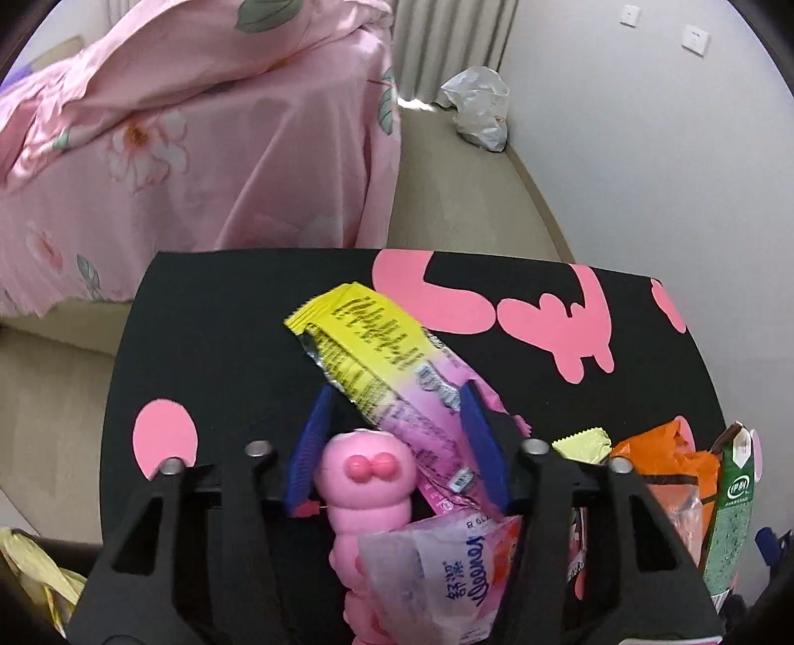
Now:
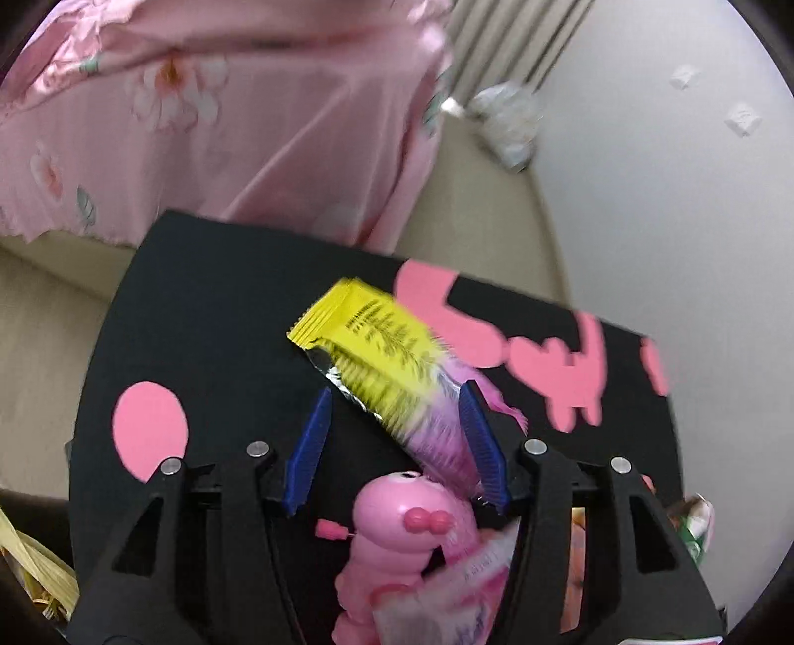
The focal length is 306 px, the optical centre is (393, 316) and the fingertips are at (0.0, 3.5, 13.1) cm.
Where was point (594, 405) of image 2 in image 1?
[603, 352]
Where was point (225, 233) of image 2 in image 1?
[212, 260]
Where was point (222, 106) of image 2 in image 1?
[189, 153]
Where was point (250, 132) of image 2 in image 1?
[220, 169]
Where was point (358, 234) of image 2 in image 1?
[344, 240]
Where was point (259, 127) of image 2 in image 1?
[226, 163]
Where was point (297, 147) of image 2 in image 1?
[262, 173]
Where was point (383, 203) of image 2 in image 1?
[361, 206]
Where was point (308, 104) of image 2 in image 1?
[264, 132]
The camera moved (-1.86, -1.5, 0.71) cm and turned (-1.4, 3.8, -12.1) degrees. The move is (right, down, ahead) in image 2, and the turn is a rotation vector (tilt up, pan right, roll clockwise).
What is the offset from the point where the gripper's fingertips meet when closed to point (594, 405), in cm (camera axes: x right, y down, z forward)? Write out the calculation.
Same point in image 1: (603, 352)
Lens distortion: too large to triangulate
Depth by eye ≈ 19.0 cm
Right of the camera ≈ 15.4 cm
Down from the camera ≈ 6.8 cm
From the fingertips = (right, down, depth) - fingertips = (15.4, 6.8, 19.0) - (0.0, 3.5, 13.1) = (15.4, 3.3, 5.9) cm
Between the fingers? no
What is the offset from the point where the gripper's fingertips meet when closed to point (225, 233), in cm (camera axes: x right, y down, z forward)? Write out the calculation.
Same point in image 1: (212, 260)
Lens distortion: too large to triangulate
Depth by eye ≈ 14.7 cm
Right of the camera ≈ -9.3 cm
Down from the camera ≈ -4.6 cm
From the fingertips = (right, down, depth) - fingertips = (-9.3, -4.6, 14.7) - (0.0, 3.5, 13.1) = (-9.3, -8.1, 1.6) cm
Between the fingers? no
